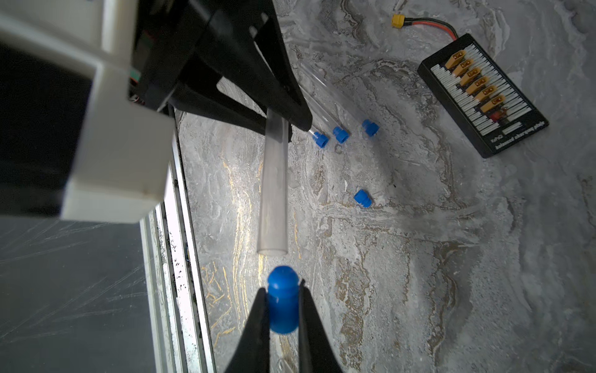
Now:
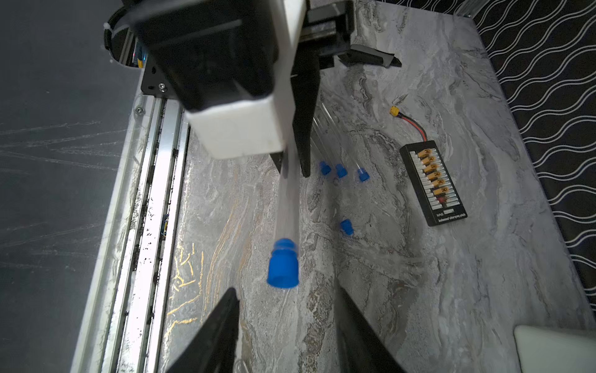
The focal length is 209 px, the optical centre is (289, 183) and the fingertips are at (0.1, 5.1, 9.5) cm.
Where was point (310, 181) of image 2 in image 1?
[308, 161]
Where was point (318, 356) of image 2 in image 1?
[361, 345]
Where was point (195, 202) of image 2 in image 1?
[204, 223]
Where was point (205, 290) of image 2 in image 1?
[235, 301]
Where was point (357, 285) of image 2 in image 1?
[392, 260]
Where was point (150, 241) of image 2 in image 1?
[180, 270]
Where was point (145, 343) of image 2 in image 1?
[202, 353]
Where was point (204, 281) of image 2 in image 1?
[232, 293]
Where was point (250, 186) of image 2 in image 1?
[248, 189]
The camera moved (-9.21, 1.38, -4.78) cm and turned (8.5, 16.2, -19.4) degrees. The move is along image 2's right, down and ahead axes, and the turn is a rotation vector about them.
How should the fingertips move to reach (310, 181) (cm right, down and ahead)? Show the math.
Match in image 1: (308, 161)
Lens distortion: small
Without the rotation = (308, 161) rotated by (-8.5, -16.2, 19.4) degrees = (250, 189)
Disparity in x = 250 − 310 = -60 px
Pixels from centre = 250 − 289 = -39 px
Depth = (focal length × move right − pixels from centre × move ahead) ÷ disparity = (209 × (-9.21) − (-39) × (-4.78)) ÷ (-60) = (-1924.89 − 186.42) ÷ (-60) = -2111.31 ÷ (-60) = 35.2 cm
Right of the camera ≈ 3.6 cm
Down from the camera ≈ -0.2 cm
Offset = (right, down, depth) − fingertips = (3.6, -0.2, 35.2) − (0.1, 5.1, 9.5) = (3.5, -5.3, 25.7) cm
If I closed now, would that point be between the fingertips? no
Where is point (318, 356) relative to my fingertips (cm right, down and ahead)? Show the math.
Match in image 1: (361, 345)
Lens distortion: small
Without the rotation = (361, 345) rotated by (-8.5, -16.2, 19.4) degrees = (237, 404)
Disparity in x = 237 − 318 = -81 px
Pixels from centre = 237 − 289 = -52 px
Depth = (focal length × move right − pixels from centre × move ahead) ÷ disparity = (209 × (-9.21) − (-52) × (-4.78)) ÷ (-81) = (-1924.89 − 248.56) ÷ (-81) = -2173.45 ÷ (-81) = 26.8 cm
Right of the camera ≈ 3.8 cm
Down from the camera ≈ 20.8 cm
Offset = (right, down, depth) − fingertips = (3.8, 20.8, 26.8) − (0.1, 5.1, 9.5) = (3.7, 15.7, 17.3) cm
If I closed now, would that point be between the fingertips? no
